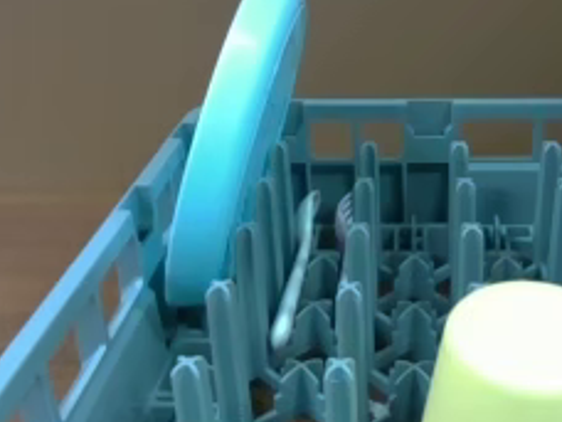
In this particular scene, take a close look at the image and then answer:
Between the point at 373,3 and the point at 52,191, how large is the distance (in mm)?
297

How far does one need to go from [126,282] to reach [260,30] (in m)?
0.130

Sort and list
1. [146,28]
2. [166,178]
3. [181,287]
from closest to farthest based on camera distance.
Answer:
[181,287], [166,178], [146,28]

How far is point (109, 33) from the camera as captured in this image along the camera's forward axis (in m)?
0.616

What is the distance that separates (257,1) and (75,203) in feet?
1.102

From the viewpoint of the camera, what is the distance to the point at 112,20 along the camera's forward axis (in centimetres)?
61.1

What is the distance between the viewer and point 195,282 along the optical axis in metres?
0.373

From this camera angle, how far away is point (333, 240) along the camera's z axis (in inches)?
20.41

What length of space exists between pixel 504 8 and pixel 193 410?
1.332 feet

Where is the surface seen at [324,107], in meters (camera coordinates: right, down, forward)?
(0.029, -0.067, 0.516)

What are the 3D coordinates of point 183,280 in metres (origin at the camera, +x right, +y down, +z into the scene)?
(-0.043, 0.031, 0.374)

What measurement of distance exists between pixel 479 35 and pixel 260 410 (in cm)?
33.7

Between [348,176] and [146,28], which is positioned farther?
[146,28]

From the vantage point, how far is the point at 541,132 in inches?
19.32

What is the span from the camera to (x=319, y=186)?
1.728 ft

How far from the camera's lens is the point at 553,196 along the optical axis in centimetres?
47.1

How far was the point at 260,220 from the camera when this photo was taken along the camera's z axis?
41.3 cm

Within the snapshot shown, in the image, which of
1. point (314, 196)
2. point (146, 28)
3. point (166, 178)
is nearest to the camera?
point (166, 178)

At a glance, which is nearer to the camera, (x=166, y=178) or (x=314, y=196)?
(x=166, y=178)

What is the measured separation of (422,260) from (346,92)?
0.196m

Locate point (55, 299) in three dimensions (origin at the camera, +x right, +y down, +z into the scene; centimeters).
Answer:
(-8.3, 3.3, 31.2)

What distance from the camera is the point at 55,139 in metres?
0.657
